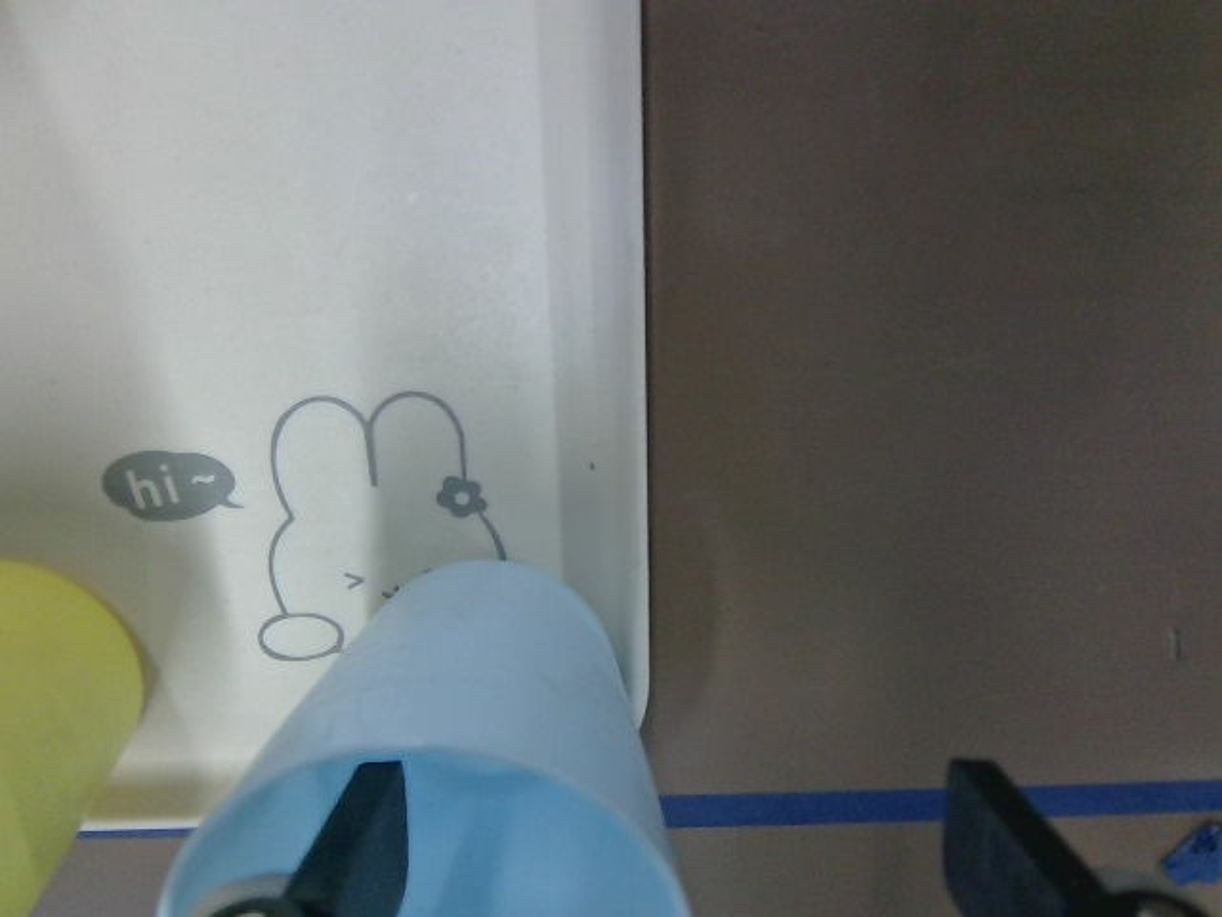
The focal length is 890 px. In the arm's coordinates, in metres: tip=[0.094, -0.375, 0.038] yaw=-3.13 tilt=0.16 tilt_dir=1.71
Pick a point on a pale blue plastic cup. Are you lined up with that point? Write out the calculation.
Pale blue plastic cup: pixel (482, 682)
Where the gripper would land: (665, 650)
Offset right in the image ~ -0.033 m
Offset up in the image ~ 0.030 m (measured parallel to the ground, though from here the point appears below the landing spot)
Image right, in the arm's axes = (cos(yaw), sin(yaw)) = (cos(-3.13), sin(-3.13)) = (-1.000, -0.012)
Image up, in the arm's axes = (-sin(yaw), cos(yaw)) = (0.012, -1.000)
Move = offset right * image right + offset up * image up = -0.033 * (-1.000, -0.012) + 0.030 * (0.012, -1.000) = (0.033, -0.030) m
New position = tip + move = (0.094, -0.375) + (0.033, -0.030) = (0.127, -0.405) m
Distance to move = sqrt(0.033**2 + (-0.030)**2) = 0.045 m
Lined up (within 0.02 m)? 0.045 >= 0.02, so no
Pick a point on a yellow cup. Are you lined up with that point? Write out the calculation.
Yellow cup: pixel (69, 663)
Where the gripper would land: (665, 650)
Offset right in the image ~ -0.120 m
Offset up in the image ~ 0.015 m
Image right, in the arm's axes = (cos(yaw), sin(yaw)) = (cos(-3.13), sin(-3.13)) = (-1.000, -0.012)
Image up, in the arm's axes = (-sin(yaw), cos(yaw)) = (0.012, -1.000)
Move = offset right * image right + offset up * image up = -0.120 * (-1.000, -0.012) + 0.015 * (0.012, -1.000) = (0.120, -0.014) m
New position = tip + move = (0.094, -0.375) + (0.120, -0.014) = (0.214, -0.389) m
Distance to move = sqrt(0.120**2 + (-0.014)**2) = 0.121 m
Lined up (within 0.02 m)? 0.121 >= 0.02, so no
